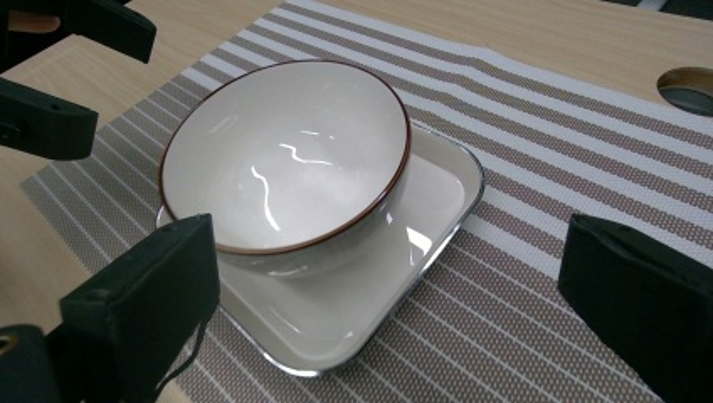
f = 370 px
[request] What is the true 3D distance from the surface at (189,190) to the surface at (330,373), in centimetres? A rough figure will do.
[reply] ~11 centimeters
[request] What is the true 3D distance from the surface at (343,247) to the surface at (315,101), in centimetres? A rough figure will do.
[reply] ~9 centimeters
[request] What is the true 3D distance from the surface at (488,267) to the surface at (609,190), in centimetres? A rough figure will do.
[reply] ~9 centimeters
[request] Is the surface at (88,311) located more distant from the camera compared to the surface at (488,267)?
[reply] no
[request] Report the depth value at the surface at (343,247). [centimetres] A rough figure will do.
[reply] ~15 centimeters
